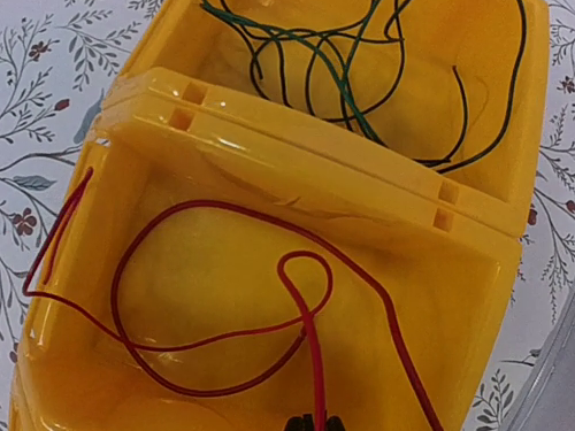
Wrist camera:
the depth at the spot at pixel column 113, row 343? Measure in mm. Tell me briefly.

176mm from the camera.

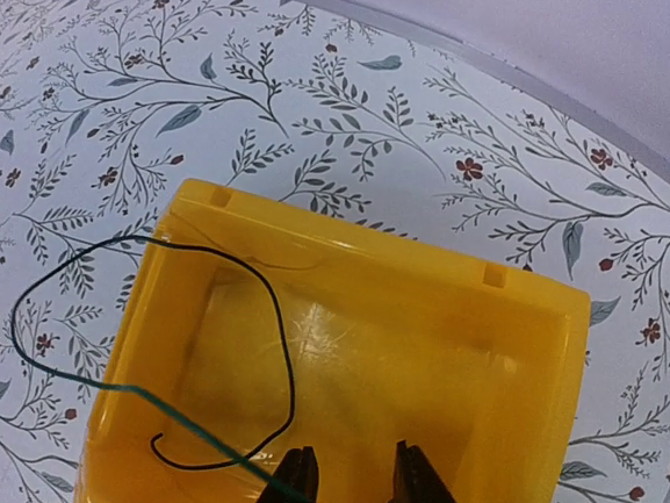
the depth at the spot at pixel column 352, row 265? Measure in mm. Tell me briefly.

124mm from the camera.

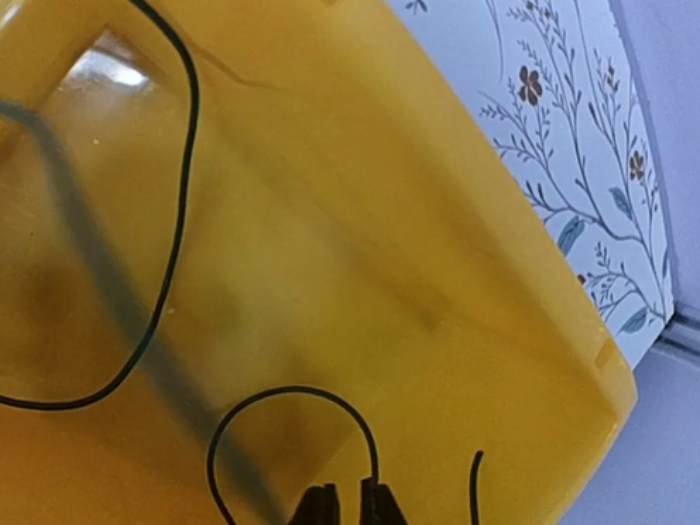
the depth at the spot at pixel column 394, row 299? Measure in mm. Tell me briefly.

155mm from the camera.

